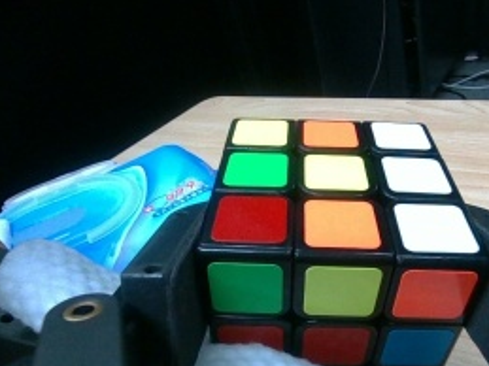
Q: Fingers open to 2 cm. Is the scrambled multicoloured puzzle cube at (344, 263) too wide for them? (Y/N)
A: Y
Q: In image coordinates, is the scrambled multicoloured puzzle cube at (344, 263) located right or left of the white wipe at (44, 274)?
A: right
